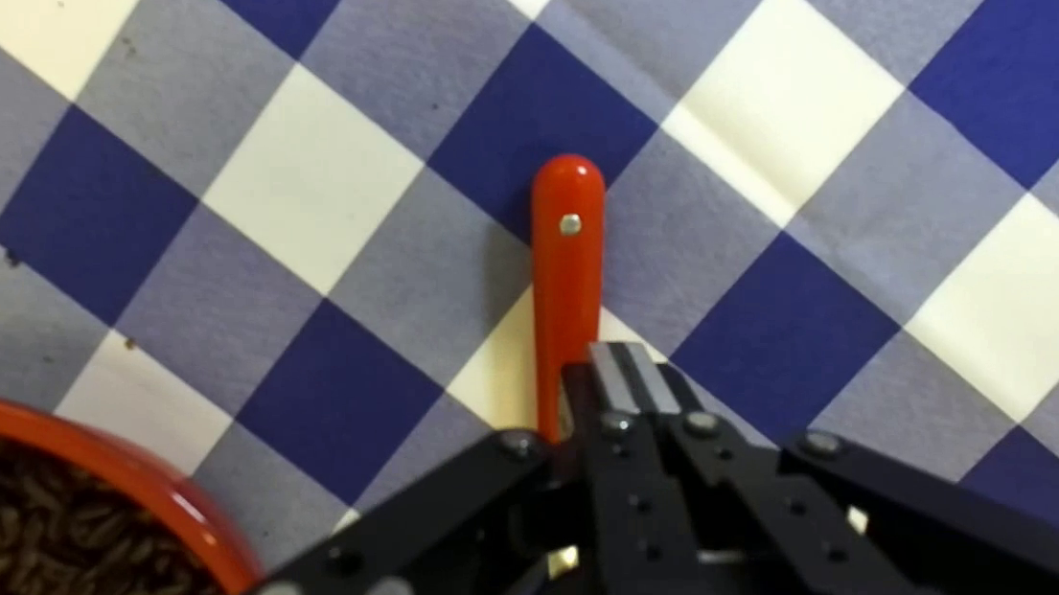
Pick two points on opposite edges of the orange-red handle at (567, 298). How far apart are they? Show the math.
True size ~ 1.6 cm
Endpoints: (534, 298), (600, 298)
Size in pixels = 600 - 534 = 66 px
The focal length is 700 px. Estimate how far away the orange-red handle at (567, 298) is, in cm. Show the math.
Distance from the camera = focal length * true size / size in pixels = 700 * 1.6 / 66 = 17.0 cm
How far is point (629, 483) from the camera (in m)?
0.10
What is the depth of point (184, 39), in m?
0.17
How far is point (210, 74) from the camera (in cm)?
17.6
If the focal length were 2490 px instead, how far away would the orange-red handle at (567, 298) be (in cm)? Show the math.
Distance from the camera = focal length * true size / size in pixels = 2490 * 1.6 / 66 = 60.4 cm
